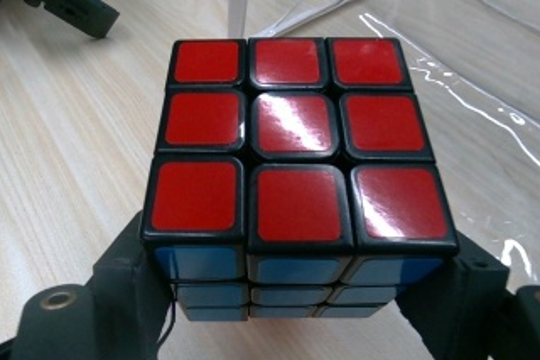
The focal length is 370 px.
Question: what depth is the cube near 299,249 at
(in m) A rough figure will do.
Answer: 0.07

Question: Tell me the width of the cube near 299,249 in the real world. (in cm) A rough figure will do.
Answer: 2

